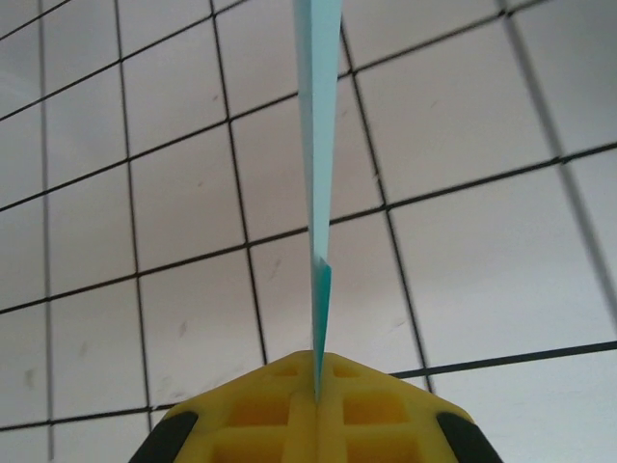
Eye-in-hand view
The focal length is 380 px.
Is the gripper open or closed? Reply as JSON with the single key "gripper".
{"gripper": "closed"}

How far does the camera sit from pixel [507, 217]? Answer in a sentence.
Its depth is about 21.6cm.

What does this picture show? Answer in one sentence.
A yellow gripper with black parts at its sides is at the bottom edge, with a thin light-blue strip extending up from it over a white surface marked with a grid of dark lines.

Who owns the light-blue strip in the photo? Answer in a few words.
Can't tell from the photo.

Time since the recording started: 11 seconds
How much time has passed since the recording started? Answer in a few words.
11 seconds

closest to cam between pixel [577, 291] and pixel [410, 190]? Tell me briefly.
pixel [577, 291]

